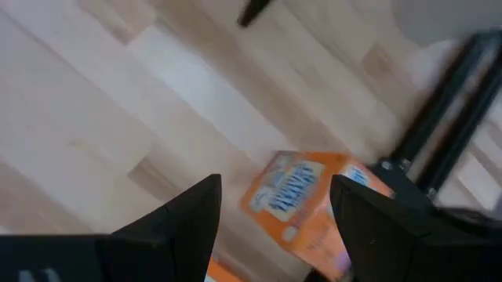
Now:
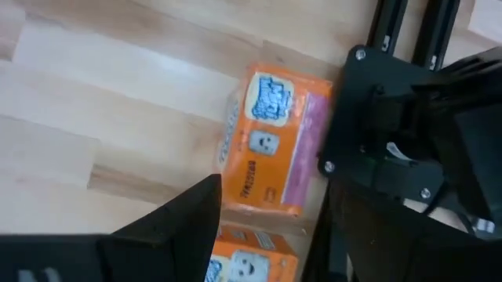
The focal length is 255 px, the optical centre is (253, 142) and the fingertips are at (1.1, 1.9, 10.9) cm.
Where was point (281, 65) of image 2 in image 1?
[324, 147]
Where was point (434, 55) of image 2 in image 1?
[432, 188]
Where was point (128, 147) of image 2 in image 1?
[179, 156]
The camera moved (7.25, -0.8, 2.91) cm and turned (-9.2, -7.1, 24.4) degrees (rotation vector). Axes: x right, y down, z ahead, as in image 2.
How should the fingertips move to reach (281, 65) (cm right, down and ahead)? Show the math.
Same point in image 1: (324, 147)
Lens distortion: small
With the camera's turn undone = (324, 147) rotated by (9.2, 7.1, -24.4) degrees = (347, 68)
Parallax in x = 347 - 281 = 66 px
Pixels from centre = 347 - 253 = 94 px
Depth = (focal length * move right - pixels from centre * move ahead) / parallax = (255 * 7.25 - 94 * 2.91) / 66 = (1848.75 - 273.54) / 66 = 1575.21 / 66 = 23.9 cm
Right of the camera = (x - centre x) * depth / focal length = (281 - 253) * 23.9 / 255 = 2.6 cm
Down from the camera = (y - centre y) * depth / focal length = (65 - 142) * 23.9 / 255 = -7.2 cm
From the fingertips = (right, down, depth) - fingertips = (2.6, -7.2, 23.9) - (1.1, 1.9, 10.9) = (1.5, -9.1, 13.0) cm
Between the fingers? no
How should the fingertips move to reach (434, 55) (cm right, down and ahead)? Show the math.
Same point in image 1: (432, 188)
Lens distortion: small
With the camera's turn undone = (432, 188) rotated by (9.2, 7.1, -24.4) degrees = (480, 57)
Parallax in x = 480 - 434 = 46 px
Pixels from centre = 480 - 253 = 227 px
Depth = (focal length * move right - pixels from centre * move ahead) / parallax = (255 * 7.25 - 227 * 2.91) / 46 = (1848.75 - 660.57) / 46 = 1188.18 / 46 = 25.8 cm
Right of the camera ~ 18.6 cm
Down from the camera ~ -9.0 cm
From the fingertips = (right, down, depth) - fingertips = (18.6, -9.0, 25.8) - (1.1, 1.9, 10.9) = (17.5, -10.9, 14.9) cm
Between the fingers? no
